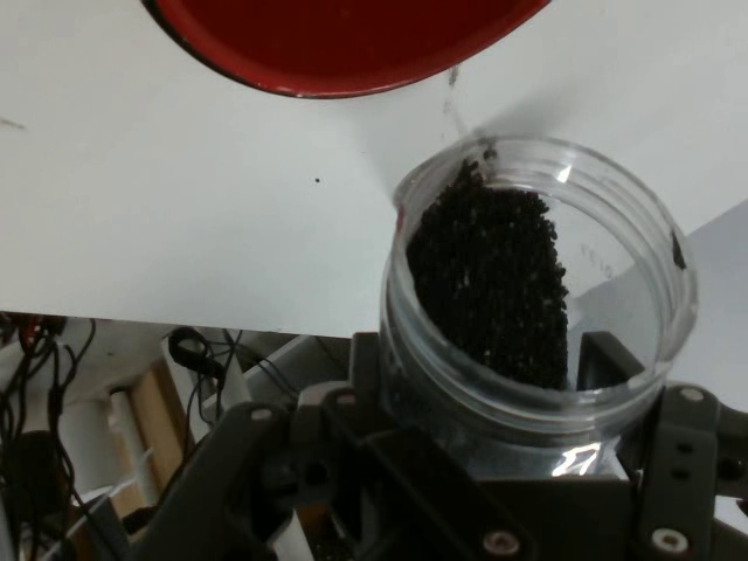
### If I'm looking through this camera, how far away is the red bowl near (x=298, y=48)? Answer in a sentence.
From the look of it, the red bowl near (x=298, y=48) is 21.8 centimetres from the camera.

